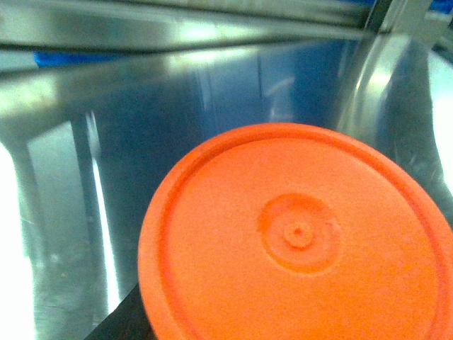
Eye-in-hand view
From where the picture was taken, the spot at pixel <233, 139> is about 7.0 cm away.
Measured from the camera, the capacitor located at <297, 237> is 6.7 cm away.
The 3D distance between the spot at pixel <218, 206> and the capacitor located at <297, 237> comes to 2.0 cm.
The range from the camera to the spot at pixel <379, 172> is 6.9 cm.
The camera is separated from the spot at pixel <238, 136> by 7.0 cm.
